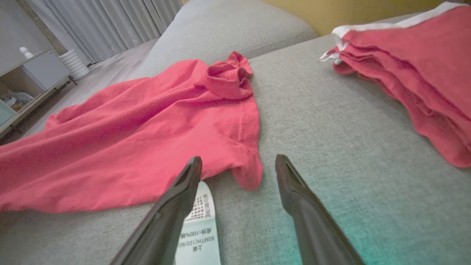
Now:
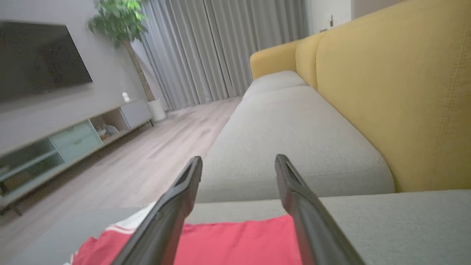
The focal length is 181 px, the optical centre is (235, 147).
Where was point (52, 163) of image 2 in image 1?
out of view
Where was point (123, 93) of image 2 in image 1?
[21, 48]
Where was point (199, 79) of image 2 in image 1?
[118, 16]
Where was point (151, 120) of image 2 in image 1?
[71, 77]
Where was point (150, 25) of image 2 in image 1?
out of view
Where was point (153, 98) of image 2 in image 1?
[64, 50]
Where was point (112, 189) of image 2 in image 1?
hidden
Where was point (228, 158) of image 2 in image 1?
[161, 60]
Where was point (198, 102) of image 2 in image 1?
[125, 47]
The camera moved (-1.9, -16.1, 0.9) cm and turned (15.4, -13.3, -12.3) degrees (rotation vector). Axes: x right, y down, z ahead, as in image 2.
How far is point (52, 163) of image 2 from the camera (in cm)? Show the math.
Match in image 1: out of view, so can't triangulate
Depth: about 174.3 cm
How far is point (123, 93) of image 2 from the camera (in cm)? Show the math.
Match in image 1: (21, 48)
Lens distortion: too large to triangulate
Depth: about 273.4 cm
